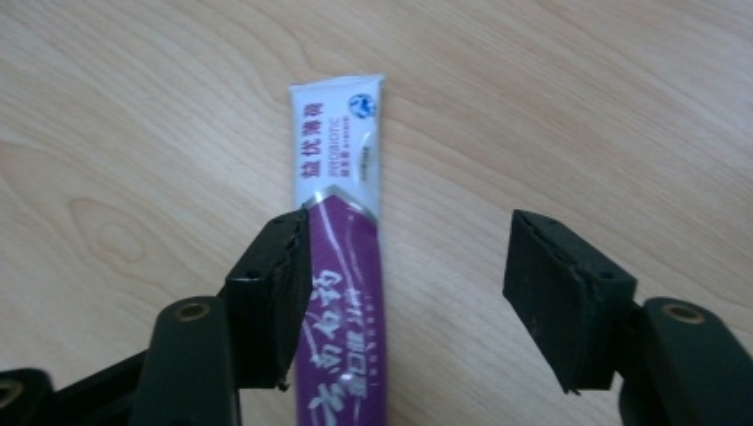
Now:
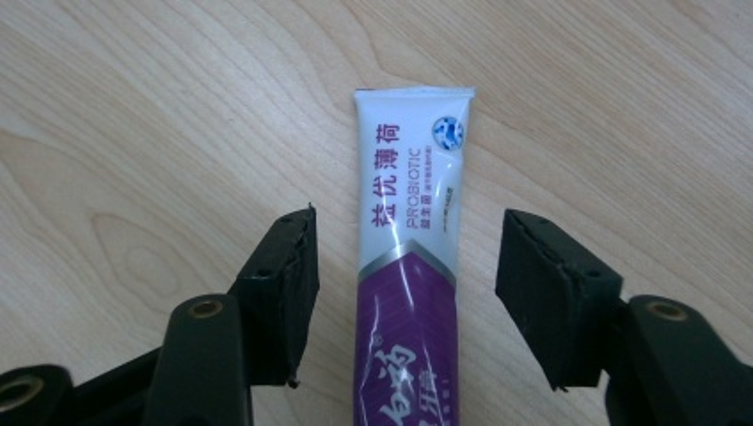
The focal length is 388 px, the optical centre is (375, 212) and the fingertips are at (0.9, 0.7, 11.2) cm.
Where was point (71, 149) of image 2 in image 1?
[54, 150]
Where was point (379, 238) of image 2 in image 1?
[308, 186]
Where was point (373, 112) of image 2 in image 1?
[302, 97]
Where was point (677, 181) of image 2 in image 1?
[562, 135]
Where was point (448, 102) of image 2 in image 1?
[362, 84]
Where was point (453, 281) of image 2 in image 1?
[374, 221]
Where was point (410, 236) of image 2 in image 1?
[332, 183]
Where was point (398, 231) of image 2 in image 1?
[323, 180]
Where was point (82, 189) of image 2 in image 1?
[62, 180]
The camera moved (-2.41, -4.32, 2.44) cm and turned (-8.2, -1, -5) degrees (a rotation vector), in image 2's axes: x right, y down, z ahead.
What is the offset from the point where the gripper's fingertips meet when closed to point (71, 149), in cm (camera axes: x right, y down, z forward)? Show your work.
Match in image 1: (54, 150)
Lens distortion: small
Without the rotation = (54, 150) rotated by (8.2, 1, 5) degrees = (62, 64)
Shift in y = 64 - 149 = -85 px
Pixels from centre = 64 - 212 = -148 px
Depth = (focal length * move down - pixels from centre * move ahead) / shift = (388 * (-4.32) - (-148) * 2.44) / (-85) = (-1676.16 - (-361.12)) / (-85) = -1315.04 / (-85) = 15.5 cm
Right of the camera ~ -12.3 cm
Down from the camera ~ -2.5 cm
Offset = (right, down, depth) - fingertips = (-12.3, -2.5, 15.5) - (0.9, 0.7, 11.2) = (-13.2, -3.2, 4.3) cm
Would the fingertips close on that exact spot? no
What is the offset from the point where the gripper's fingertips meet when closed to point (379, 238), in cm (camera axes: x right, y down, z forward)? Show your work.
Match in image 1: (308, 186)
Lens distortion: small
Without the rotation = (308, 186) rotated by (8.2, 1, 5) degrees = (319, 124)
Shift in y = 124 - 238 = -114 px
Pixels from centre = 124 - 212 = -88 px
Depth = (focal length * move down - pixels from centre * move ahead) / shift = (388 * (-4.32) - (-88) * 2.44) / (-114) = (-1676.16 - (-214.72)) / (-114) = -1461.44 / (-114) = 12.8 cm
Right of the camera = (x - centre x) * depth / focal length = (379 - 375) * 12.8 / 388 = 0.1 cm
Down from the camera = (y - centre y) * depth / focal length = (238 - 212) * 12.8 / 388 = 0.9 cm
Offset = (right, down, depth) - fingertips = (0.1, 0.9, 12.8) - (0.9, 0.7, 11.2) = (-0.8, 0.2, 1.6) cm
Would the fingertips close on that exact spot? maybe
